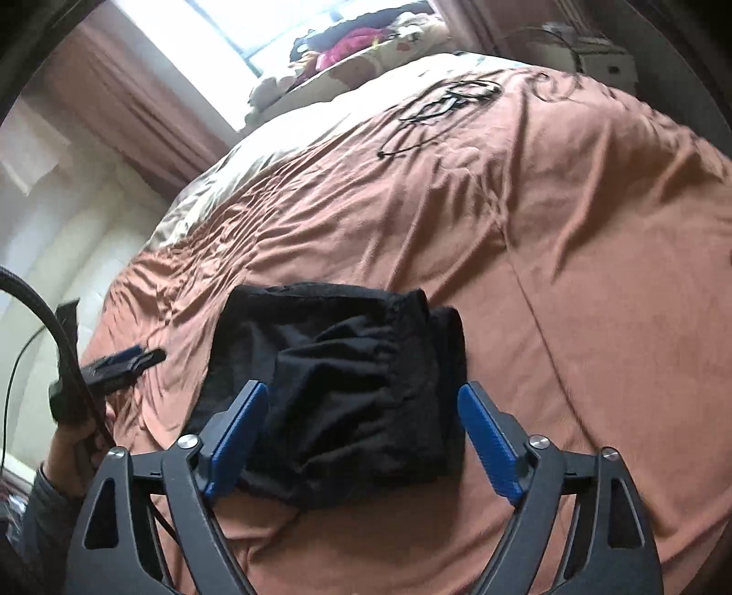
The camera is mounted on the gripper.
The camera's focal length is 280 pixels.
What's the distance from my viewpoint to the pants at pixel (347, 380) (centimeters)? 19.8 centimeters
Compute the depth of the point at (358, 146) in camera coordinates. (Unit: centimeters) 49.4 centimeters
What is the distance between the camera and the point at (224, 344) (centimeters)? 31.8 centimeters
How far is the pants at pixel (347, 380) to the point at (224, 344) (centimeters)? 19.8 centimeters
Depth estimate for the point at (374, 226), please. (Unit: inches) 12.7 inches
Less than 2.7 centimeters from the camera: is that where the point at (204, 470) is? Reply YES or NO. NO
